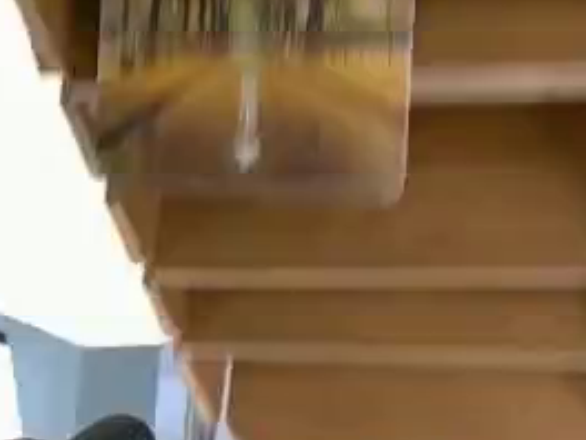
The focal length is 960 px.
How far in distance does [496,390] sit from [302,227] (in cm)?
6.9

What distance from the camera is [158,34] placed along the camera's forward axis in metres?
0.167

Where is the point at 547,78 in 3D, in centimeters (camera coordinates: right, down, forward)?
(4.2, -2.3, 16.0)

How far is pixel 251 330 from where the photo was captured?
22.3 centimetres

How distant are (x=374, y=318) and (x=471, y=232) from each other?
0.034 m

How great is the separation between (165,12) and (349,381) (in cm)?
11.4

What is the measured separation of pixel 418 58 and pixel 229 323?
8.8 cm

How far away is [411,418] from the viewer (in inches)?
9.44

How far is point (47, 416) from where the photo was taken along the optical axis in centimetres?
149.2

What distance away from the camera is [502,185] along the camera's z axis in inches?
8.00

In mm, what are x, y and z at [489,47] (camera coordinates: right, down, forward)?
(33, -29, 162)

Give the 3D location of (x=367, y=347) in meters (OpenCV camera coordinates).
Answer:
(0.017, 0.029, 0.220)

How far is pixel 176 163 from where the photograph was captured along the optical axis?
0.168m

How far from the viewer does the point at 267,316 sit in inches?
8.82

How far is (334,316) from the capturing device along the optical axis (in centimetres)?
22.2

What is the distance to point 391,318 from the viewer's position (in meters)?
0.220
